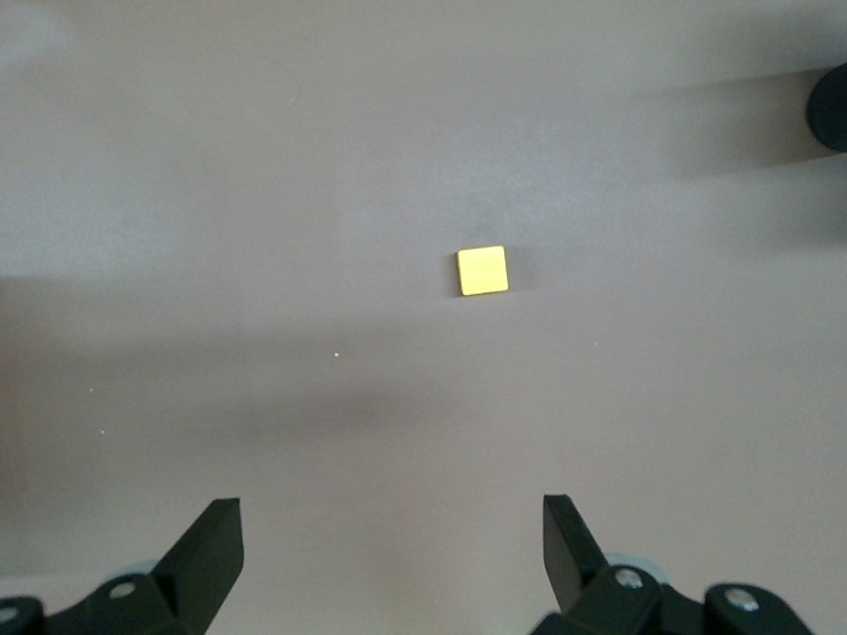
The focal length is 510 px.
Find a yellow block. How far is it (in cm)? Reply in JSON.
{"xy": [482, 270], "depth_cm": 57.0}
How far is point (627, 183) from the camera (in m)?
0.59
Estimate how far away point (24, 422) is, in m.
0.64
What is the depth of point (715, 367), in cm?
61.1
